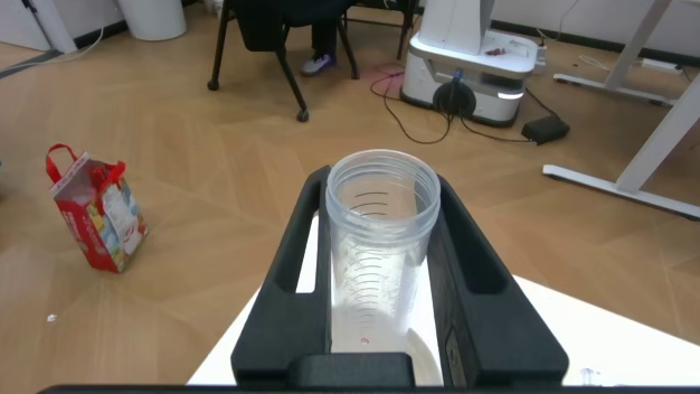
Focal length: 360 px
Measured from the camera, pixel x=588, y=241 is 1.27 m away.
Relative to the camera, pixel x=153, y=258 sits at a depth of 1.12 m.
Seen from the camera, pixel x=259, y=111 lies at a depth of 1.74 m.
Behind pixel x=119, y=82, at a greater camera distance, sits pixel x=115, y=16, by 0.39 m.
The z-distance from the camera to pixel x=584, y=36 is 2.59 m.
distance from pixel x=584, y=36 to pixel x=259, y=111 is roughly 2.40 m
